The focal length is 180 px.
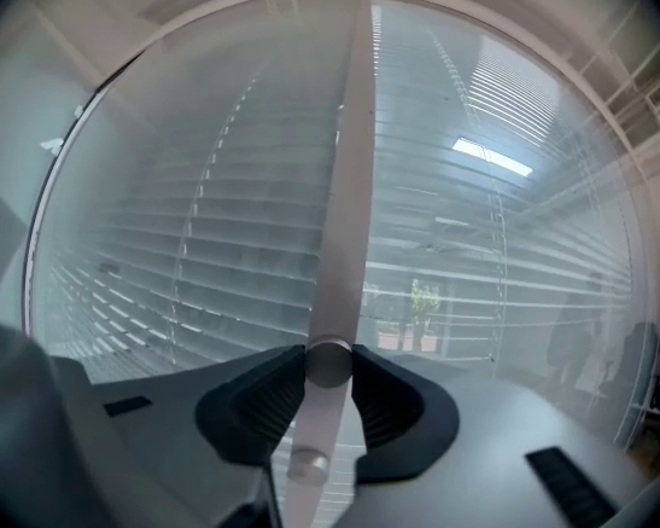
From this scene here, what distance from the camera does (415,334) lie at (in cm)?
14.3

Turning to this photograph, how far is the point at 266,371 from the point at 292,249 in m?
0.10

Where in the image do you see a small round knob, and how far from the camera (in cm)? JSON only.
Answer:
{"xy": [328, 361], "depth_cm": 10.2}

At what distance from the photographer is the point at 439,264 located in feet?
0.49

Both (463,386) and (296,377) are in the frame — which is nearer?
(296,377)

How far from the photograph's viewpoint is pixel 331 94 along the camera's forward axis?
174 millimetres

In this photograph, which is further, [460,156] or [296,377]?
[460,156]

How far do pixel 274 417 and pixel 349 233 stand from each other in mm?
114

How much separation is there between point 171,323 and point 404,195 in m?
0.27

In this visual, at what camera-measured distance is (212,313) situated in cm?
15.2

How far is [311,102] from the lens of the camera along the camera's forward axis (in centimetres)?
17.4

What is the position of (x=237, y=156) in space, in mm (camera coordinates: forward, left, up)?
(171, 103, 119)

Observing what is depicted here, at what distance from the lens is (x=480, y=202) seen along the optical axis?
0.504 feet

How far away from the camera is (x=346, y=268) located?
12.0 centimetres

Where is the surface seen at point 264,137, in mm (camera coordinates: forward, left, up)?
(171, 72, 141)

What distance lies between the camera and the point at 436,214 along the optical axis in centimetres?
15.4

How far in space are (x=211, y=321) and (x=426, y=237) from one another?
0.21 meters

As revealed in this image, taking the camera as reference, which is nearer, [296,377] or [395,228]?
[296,377]
